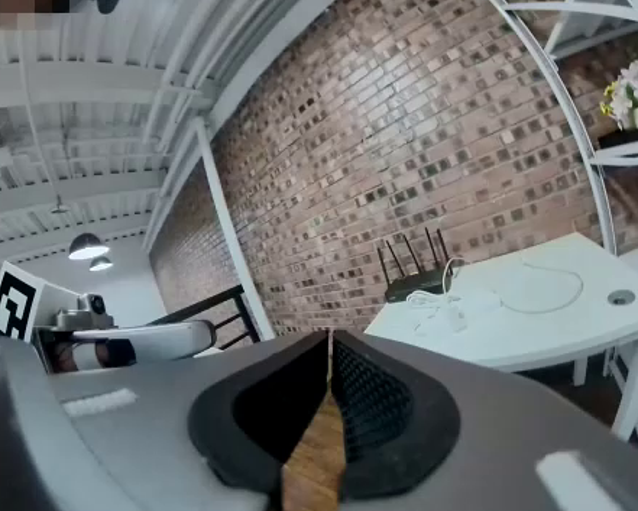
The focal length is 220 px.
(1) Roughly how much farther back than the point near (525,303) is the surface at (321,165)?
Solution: 73.0 cm
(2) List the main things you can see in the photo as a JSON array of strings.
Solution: ["brick wall", "black router with antennas", "white desk", "white cable", "white shelf", "flowers", "hanging lamps", "black railing", "black and white marker", "gripper"]
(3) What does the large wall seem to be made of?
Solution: The wall seems to be made of bricks.
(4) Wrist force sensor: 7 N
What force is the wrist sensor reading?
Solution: The wrist force sensor reads 7 N.
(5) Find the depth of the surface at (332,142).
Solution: 105.9 cm
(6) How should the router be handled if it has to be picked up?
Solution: Hold its body, not the antennas.
